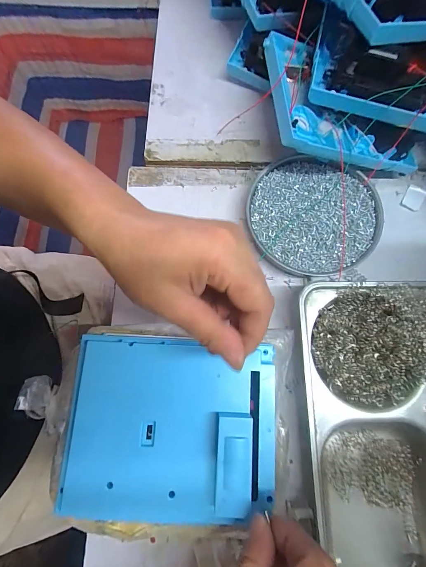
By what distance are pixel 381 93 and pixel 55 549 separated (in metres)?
0.92

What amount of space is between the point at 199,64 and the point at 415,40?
238 millimetres

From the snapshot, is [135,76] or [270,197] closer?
[270,197]

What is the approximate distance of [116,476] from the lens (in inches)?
8.24

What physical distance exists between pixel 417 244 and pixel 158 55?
1.293ft

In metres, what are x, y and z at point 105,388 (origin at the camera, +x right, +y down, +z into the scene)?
(-0.082, 0.080, 0.223)

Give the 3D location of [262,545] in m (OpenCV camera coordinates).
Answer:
(0.027, 0.145, 0.161)

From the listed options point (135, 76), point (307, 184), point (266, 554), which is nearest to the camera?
point (266, 554)

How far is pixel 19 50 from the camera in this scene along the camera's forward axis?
0.93 metres

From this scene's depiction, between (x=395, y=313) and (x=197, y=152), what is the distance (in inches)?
10.36

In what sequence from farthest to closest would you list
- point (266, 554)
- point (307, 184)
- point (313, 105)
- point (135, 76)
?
point (135, 76), point (307, 184), point (313, 105), point (266, 554)

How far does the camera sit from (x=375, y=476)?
0.25 m

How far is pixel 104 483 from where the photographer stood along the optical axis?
0.682 ft

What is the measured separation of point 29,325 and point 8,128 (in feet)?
0.86

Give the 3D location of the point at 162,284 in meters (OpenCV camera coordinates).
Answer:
(-0.028, 0.001, 0.163)

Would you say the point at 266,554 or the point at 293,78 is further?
the point at 293,78

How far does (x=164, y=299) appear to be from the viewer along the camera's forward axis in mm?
166

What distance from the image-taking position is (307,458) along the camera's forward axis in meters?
0.28

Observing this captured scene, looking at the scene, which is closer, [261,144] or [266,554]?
[266,554]

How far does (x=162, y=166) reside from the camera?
33.9 centimetres

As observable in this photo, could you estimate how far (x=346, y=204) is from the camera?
0.30 metres

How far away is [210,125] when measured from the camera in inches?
13.23

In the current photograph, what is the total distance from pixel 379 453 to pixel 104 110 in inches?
52.07
